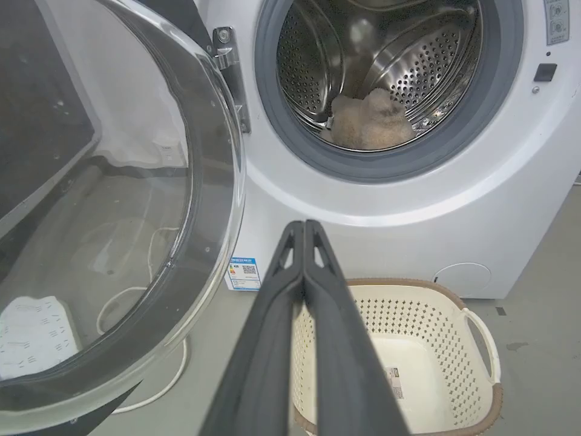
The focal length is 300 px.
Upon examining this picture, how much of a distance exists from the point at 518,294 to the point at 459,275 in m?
0.207

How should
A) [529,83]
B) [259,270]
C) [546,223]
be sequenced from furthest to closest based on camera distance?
[259,270]
[546,223]
[529,83]

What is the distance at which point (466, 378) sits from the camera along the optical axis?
441mm

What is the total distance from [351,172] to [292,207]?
11.7 centimetres

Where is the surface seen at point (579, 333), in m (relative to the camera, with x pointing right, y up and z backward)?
(0.588, -0.237, -0.550)

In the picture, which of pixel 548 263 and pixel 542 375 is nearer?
pixel 542 375

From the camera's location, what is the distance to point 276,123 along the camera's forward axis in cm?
43.9

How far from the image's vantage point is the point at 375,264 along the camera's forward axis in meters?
0.576

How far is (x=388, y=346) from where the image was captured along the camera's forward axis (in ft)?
1.882

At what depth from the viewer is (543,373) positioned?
1.663ft

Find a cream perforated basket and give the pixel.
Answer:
(479, 340)

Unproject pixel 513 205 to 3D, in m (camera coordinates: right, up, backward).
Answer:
(0.359, 0.020, -0.449)

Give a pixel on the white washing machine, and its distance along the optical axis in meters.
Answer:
(406, 200), 0.492 meters

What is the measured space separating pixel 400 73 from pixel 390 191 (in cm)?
35.3

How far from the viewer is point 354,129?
2.093ft

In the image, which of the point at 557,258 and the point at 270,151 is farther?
the point at 557,258

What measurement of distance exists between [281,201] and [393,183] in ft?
0.621

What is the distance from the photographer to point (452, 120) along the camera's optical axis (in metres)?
0.429

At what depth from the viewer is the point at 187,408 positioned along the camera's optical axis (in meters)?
0.539
